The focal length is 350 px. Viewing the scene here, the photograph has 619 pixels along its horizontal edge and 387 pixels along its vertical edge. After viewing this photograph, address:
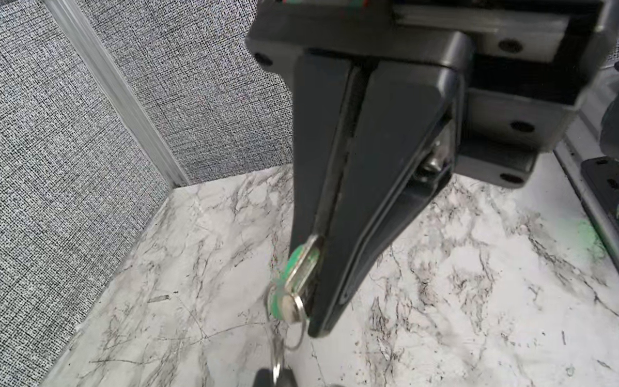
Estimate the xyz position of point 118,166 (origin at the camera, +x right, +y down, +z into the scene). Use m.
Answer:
(-0.414, -0.054, 0.704)

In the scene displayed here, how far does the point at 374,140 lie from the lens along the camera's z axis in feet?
0.326

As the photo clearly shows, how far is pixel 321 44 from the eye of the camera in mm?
108

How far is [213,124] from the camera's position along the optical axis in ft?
2.444

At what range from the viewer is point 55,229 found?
0.569m

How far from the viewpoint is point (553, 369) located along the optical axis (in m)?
0.304

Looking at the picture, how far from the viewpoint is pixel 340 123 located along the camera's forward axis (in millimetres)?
104

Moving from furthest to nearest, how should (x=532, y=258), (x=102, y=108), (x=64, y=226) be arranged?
1. (x=102, y=108)
2. (x=64, y=226)
3. (x=532, y=258)

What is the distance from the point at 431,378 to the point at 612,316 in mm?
154

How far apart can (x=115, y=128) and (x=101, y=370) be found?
46.5 centimetres

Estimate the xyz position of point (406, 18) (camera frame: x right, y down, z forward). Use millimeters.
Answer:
(27, -47, 104)

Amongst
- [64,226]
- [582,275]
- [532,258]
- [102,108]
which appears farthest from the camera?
[102,108]

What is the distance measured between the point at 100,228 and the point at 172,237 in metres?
0.155

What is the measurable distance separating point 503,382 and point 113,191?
700 mm

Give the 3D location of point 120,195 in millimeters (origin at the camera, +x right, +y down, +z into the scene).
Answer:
(-405, 3, 699)

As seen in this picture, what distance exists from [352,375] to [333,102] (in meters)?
0.312

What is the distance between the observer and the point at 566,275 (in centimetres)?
35.8

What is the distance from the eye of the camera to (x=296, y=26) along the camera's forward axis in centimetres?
11.3

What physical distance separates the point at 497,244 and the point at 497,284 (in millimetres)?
51

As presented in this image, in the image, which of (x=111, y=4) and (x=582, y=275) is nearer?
(x=582, y=275)

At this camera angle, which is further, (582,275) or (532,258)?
(532,258)

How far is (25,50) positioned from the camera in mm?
555

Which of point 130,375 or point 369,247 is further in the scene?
point 130,375
